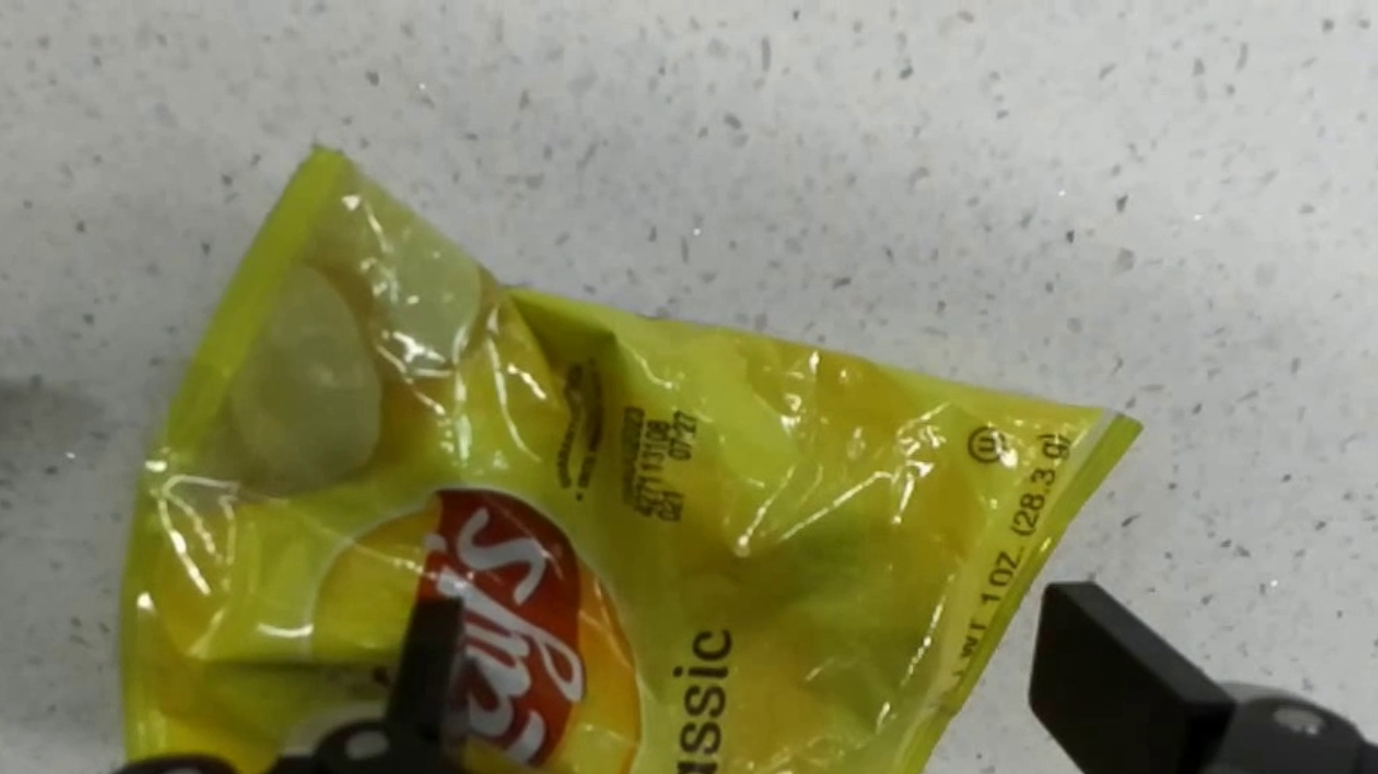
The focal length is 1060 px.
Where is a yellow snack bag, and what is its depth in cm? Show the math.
Location: (734, 519)
Edge pixels: (164, 431), (962, 697)
Apparent size = √((962 − 164)² + (697 − 431)²) = 841 px
Real size ≈ 14.6 cm
Depth = focal length × real size ÷ apparent size = 1060 × 14.6 ÷ 841 = 18.4 cm
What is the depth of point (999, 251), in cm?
18.8
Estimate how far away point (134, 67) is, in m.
0.177
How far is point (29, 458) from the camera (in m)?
0.206
